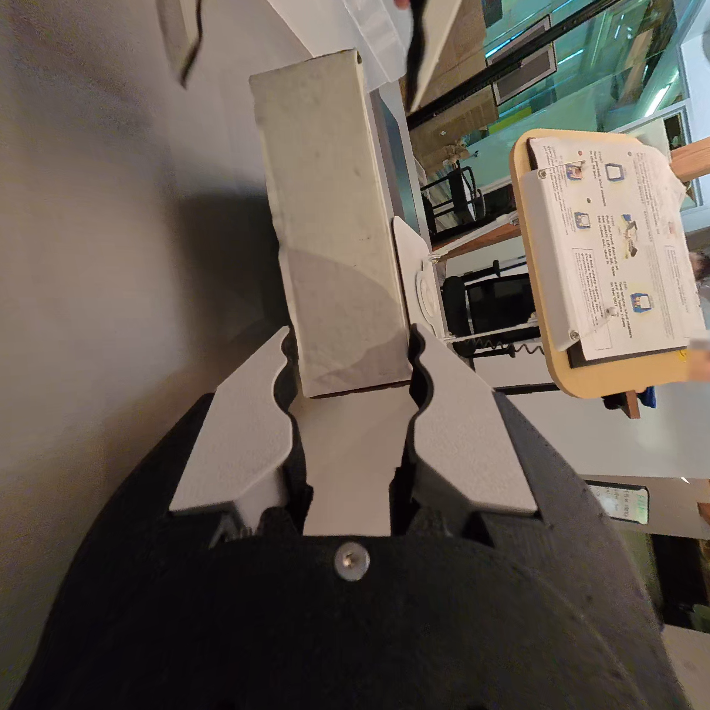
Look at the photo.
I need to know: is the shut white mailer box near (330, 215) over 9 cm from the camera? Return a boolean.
true

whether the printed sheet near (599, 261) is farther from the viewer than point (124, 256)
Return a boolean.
true

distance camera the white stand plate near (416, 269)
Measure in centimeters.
Maybe 46.1 cm.

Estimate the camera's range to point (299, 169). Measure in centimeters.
Approximately 13.5 cm.

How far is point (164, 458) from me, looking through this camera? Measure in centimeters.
It's 7.1 cm away.

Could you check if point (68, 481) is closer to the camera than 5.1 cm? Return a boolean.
false

